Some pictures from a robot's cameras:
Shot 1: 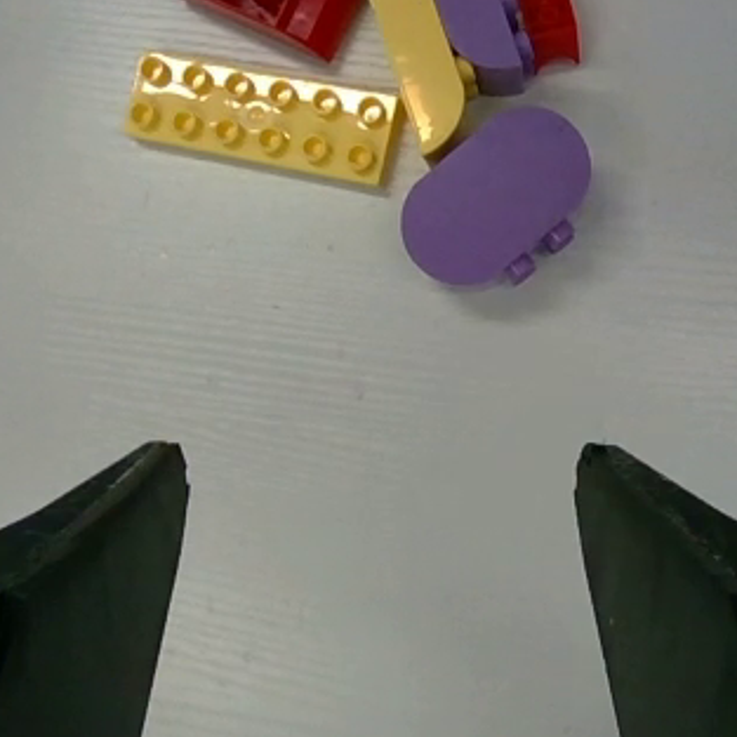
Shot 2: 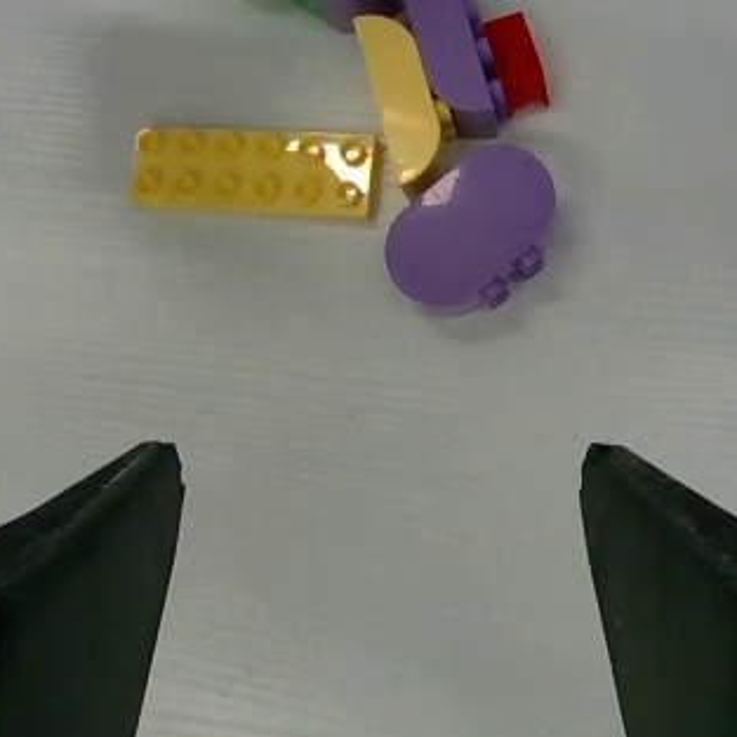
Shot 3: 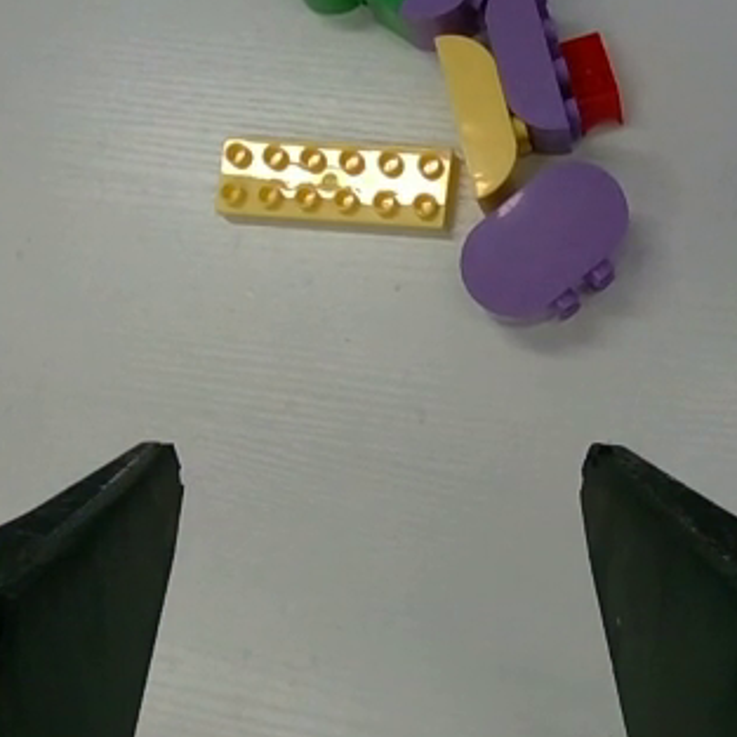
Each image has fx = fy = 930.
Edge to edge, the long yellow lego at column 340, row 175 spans 3.0 centimeters.
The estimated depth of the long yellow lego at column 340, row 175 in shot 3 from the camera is 36.3 centimeters.
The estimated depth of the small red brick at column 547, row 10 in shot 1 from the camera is 29.7 centimeters.
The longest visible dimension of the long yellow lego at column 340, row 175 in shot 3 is 9.8 centimeters.
